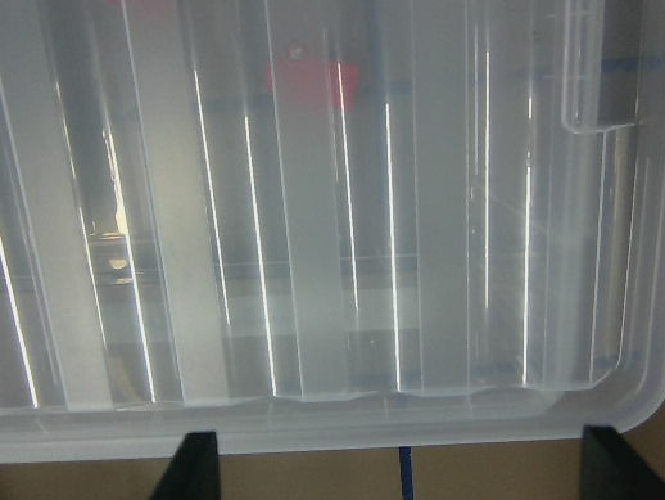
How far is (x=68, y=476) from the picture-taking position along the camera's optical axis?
0.54 m

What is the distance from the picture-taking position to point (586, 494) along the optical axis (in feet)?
0.47

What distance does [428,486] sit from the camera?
539mm

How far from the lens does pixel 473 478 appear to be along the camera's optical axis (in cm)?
53.5

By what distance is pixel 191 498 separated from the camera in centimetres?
12.5

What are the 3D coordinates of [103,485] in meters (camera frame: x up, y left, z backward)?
(-0.208, 0.203, -0.545)

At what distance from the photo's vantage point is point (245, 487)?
54.3 cm

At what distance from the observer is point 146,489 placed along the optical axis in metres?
0.55

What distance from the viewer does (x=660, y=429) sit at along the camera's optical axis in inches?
20.27

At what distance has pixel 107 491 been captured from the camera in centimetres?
54.7

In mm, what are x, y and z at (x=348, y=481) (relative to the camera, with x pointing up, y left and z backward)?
(-206, -15, -539)
